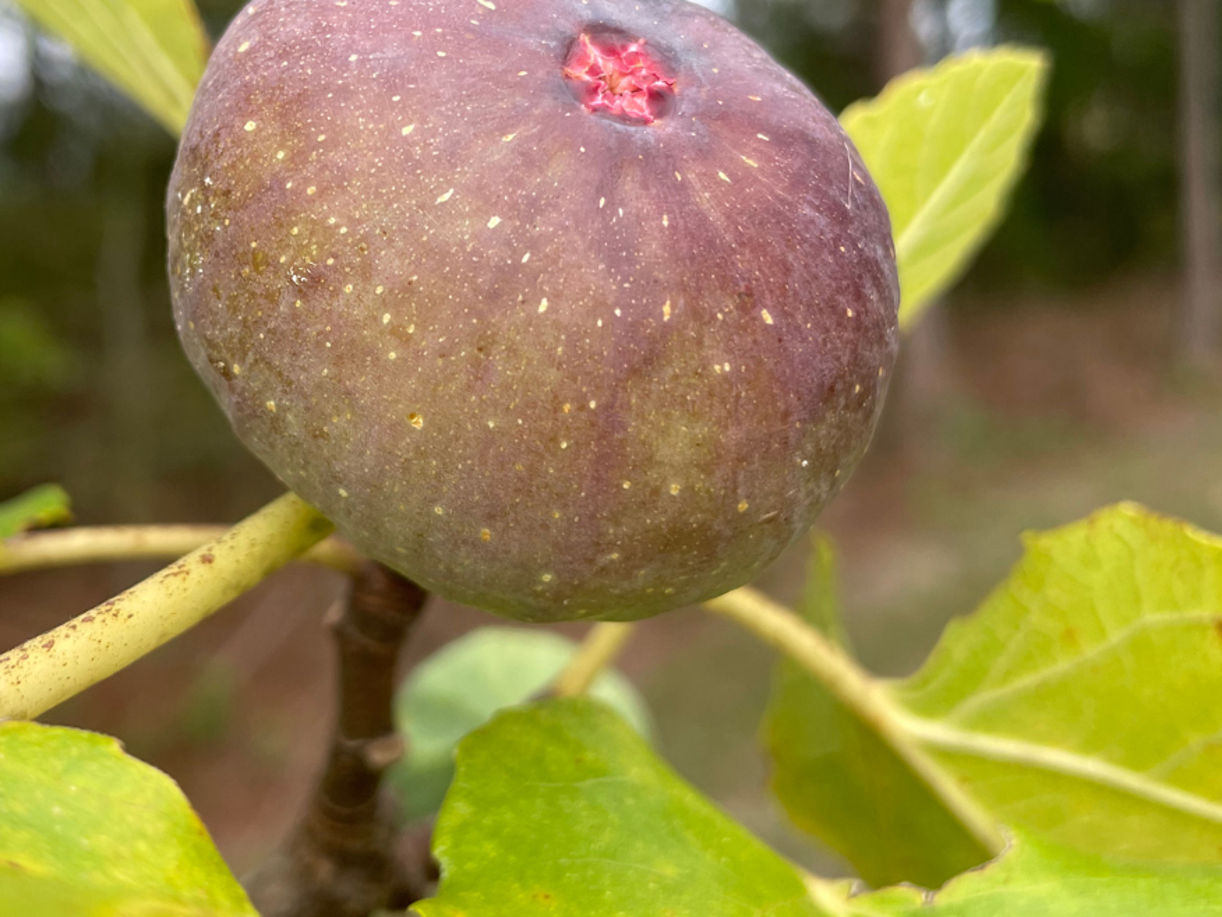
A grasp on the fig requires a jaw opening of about 46 millimeters.
